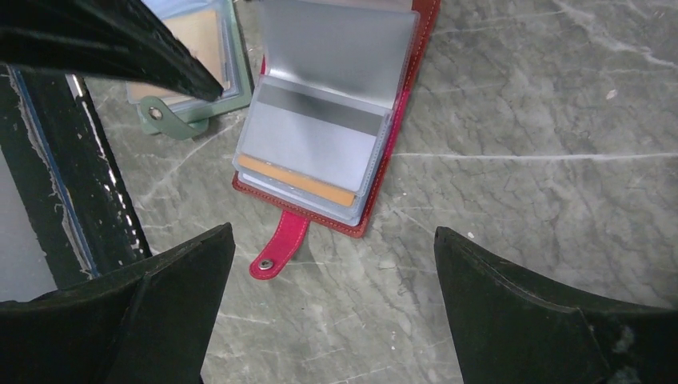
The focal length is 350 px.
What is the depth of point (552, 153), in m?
0.198
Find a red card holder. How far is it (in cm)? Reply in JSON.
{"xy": [267, 266], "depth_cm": 22.7}
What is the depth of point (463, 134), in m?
0.211
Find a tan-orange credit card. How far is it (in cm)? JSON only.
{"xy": [337, 195], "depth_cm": 21.7}
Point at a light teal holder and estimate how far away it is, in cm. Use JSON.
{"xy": [182, 124], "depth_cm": 24.2}
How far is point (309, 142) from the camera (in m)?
0.221
